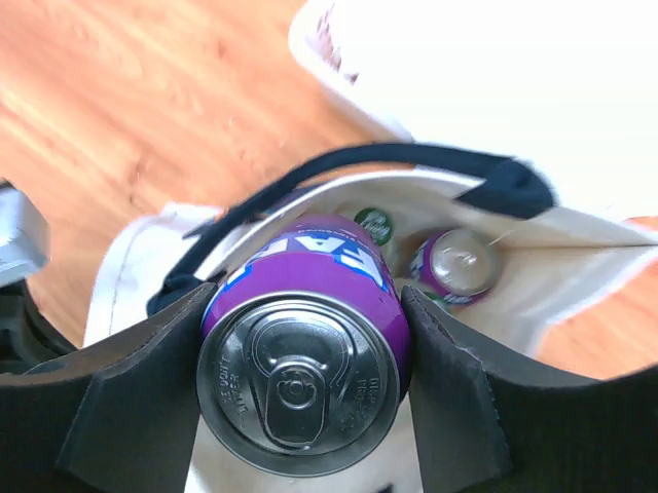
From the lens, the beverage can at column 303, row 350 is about 0.09 m away.
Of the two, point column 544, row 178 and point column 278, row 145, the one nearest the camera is point column 544, row 178.
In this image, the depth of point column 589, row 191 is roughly 0.33 m.
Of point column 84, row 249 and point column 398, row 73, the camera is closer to point column 398, row 73.
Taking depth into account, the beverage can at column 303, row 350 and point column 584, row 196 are 0.33 m apart.
